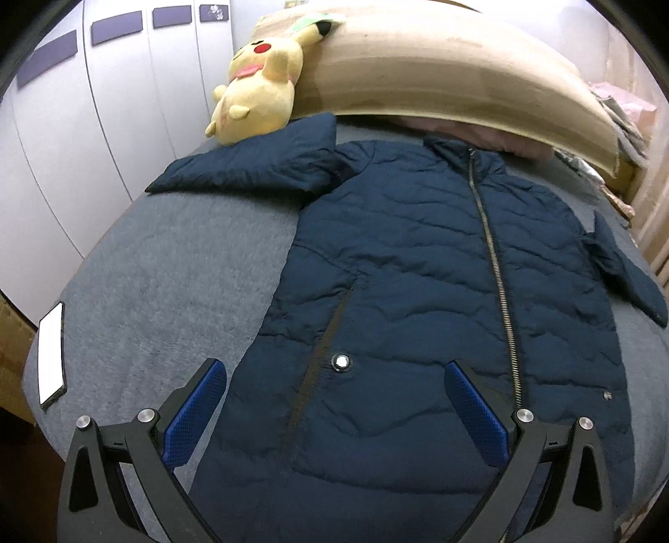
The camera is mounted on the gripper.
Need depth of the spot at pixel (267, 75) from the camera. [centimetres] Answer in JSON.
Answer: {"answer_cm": 36.1}
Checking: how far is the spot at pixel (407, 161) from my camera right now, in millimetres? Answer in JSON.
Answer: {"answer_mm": 380}
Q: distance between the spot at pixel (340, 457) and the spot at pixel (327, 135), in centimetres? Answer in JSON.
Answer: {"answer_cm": 37.6}
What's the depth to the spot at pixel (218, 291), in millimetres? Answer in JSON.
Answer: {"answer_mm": 240}
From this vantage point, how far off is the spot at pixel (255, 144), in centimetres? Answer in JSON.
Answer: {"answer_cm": 36.3}
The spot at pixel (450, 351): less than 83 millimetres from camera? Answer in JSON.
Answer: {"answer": false}
